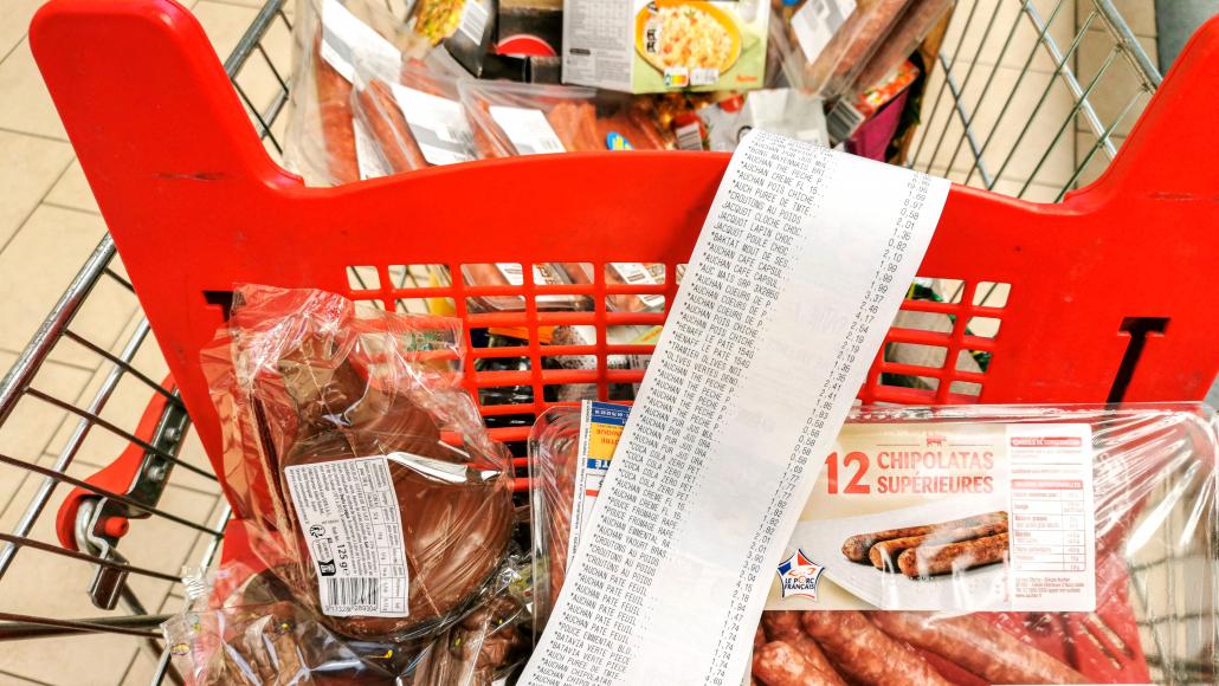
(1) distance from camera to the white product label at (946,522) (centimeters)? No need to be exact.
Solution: 59 centimeters.
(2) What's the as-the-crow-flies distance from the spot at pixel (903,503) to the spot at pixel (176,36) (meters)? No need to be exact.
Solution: 0.36 meters.
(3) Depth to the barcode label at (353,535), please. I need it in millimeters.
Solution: 559 millimeters.
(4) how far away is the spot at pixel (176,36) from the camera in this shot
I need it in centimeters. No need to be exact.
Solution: 51 centimeters.
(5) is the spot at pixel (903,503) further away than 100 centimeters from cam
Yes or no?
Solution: No.
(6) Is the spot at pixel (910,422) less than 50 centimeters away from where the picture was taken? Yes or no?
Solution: No.
